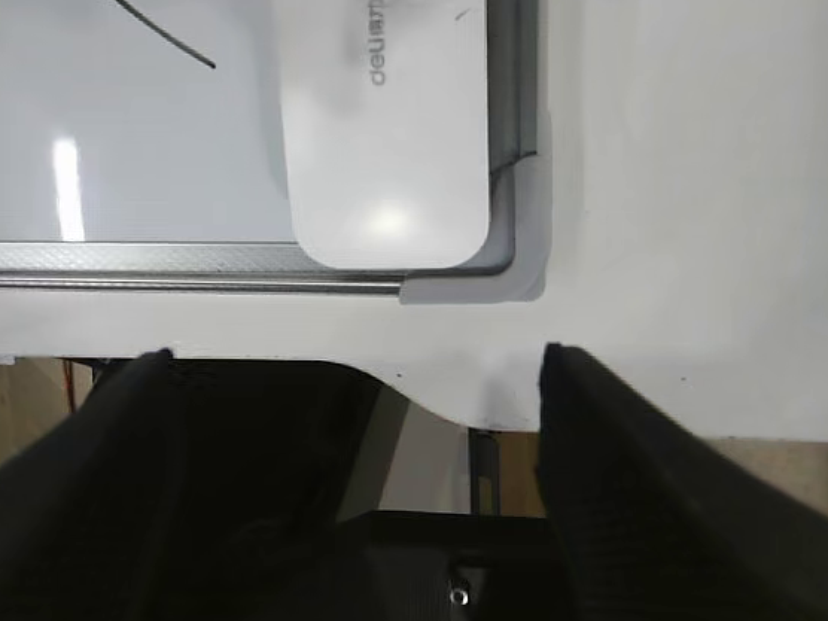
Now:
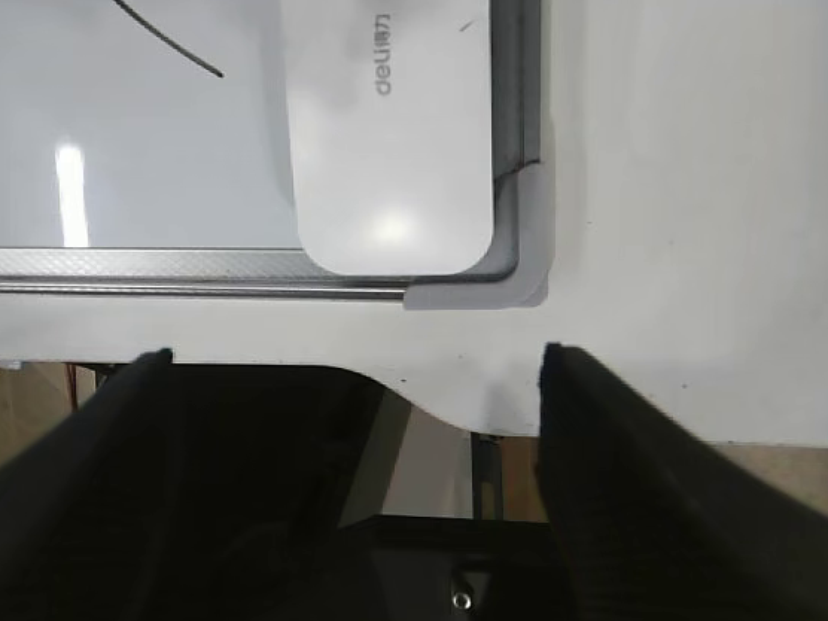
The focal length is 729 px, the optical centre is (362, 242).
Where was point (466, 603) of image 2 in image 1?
[463, 599]
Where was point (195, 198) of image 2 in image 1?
[190, 192]
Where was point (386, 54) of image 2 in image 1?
[380, 43]
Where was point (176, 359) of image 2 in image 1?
[174, 356]
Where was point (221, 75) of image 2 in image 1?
[213, 66]
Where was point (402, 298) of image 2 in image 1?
[398, 292]
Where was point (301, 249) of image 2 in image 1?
[296, 243]
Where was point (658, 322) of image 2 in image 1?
[656, 316]
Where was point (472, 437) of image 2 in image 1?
[470, 431]
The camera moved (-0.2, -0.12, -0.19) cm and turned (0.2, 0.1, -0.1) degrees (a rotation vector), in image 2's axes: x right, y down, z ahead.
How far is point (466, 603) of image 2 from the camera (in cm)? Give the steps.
Same point in image 1: (463, 599)
Lens distortion: small
With the camera's turn undone = (463, 599) rotated by (-0.2, -0.1, 0.1) degrees = (461, 602)
Shift in x = 461 - 466 = -5 px, too small to triangulate
Depth by eye ≈ 27.1 cm
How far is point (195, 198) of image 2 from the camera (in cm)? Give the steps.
Same point in image 1: (190, 192)
Lens distortion: small
With the camera's turn undone = (190, 192) rotated by (-0.2, -0.1, 0.1) degrees = (189, 194)
Shift in x = 189 - 195 = -6 px, too small to triangulate
Depth by eye ≈ 25.7 cm
